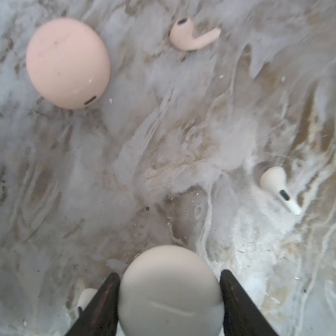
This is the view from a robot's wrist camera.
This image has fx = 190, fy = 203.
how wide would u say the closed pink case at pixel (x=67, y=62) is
48 millimetres
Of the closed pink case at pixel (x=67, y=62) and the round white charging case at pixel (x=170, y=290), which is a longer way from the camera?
The closed pink case
